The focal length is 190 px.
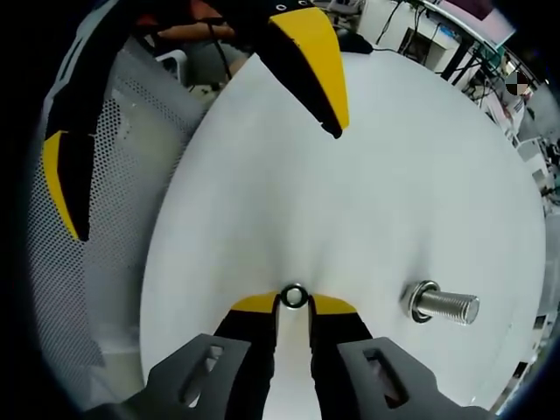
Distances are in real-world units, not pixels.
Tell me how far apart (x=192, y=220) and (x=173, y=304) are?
72 millimetres

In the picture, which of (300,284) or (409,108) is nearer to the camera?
(300,284)

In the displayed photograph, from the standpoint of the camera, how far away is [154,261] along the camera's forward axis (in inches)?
4.89

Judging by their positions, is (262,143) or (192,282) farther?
(262,143)

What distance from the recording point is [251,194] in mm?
137

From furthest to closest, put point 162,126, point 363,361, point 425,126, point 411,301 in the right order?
point 425,126
point 162,126
point 411,301
point 363,361

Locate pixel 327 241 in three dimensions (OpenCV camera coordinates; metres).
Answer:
(0.029, 0.019, 0.129)

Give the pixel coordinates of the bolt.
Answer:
(442,304)

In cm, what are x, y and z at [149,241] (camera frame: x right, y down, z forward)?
(-12.9, 2.5, 13.8)

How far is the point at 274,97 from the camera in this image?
0.162 m

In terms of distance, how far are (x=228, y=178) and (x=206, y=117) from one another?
8.1 cm

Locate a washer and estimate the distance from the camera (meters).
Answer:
[295,297], 0.119 meters

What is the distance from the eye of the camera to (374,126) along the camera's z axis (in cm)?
15.4

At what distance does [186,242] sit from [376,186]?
0.158 m

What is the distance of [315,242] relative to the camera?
129 millimetres

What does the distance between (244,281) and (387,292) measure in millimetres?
108

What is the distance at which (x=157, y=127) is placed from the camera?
0.123 metres

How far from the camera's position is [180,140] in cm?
15.0

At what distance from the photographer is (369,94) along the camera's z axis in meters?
0.167
